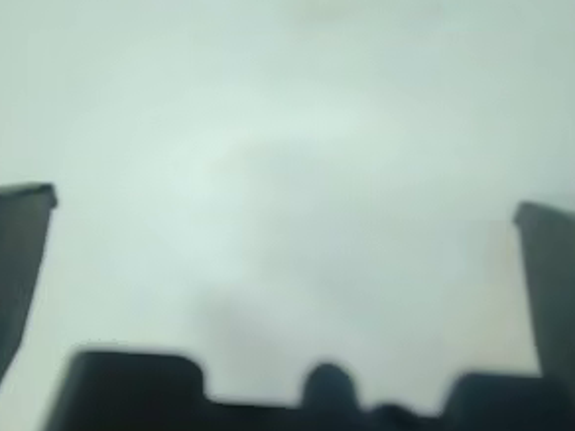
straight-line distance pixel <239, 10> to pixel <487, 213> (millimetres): 87
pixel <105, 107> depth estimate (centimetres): 17.5
